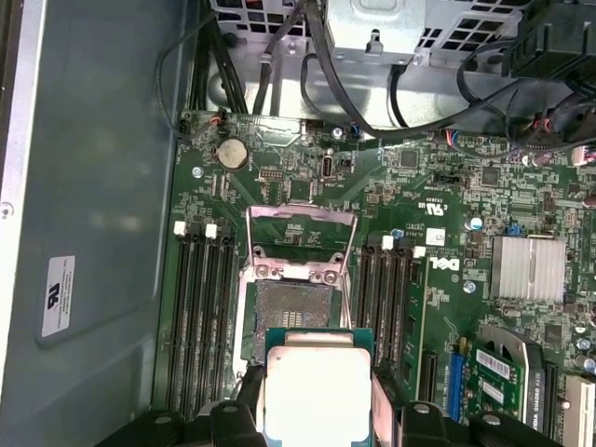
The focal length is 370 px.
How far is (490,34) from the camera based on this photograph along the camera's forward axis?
0.24 m

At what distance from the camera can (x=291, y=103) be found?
27.3 centimetres

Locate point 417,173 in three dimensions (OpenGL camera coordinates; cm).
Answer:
(8.5, 3.8, -25.8)

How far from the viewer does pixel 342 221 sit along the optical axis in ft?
0.84

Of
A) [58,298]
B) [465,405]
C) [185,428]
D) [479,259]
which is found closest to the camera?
[185,428]

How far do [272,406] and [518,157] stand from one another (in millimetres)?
234

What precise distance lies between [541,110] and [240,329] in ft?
0.85

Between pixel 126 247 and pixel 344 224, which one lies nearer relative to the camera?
pixel 126 247

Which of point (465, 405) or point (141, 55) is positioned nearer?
point (141, 55)

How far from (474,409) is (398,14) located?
22.6cm

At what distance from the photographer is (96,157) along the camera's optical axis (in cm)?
15.6

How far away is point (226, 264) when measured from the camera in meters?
0.25

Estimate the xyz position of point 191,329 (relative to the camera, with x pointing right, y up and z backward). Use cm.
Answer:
(-7.2, -6.8, -25.0)

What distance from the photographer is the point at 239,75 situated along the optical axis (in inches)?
10.91

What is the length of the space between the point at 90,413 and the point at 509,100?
0.32 meters

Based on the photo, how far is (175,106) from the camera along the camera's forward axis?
252 mm

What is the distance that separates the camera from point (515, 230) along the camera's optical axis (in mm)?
254

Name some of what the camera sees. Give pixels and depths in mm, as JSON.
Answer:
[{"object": "open socket", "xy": [286, 318], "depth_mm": 251}, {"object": "cpu", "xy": [317, 391], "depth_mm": 149}]
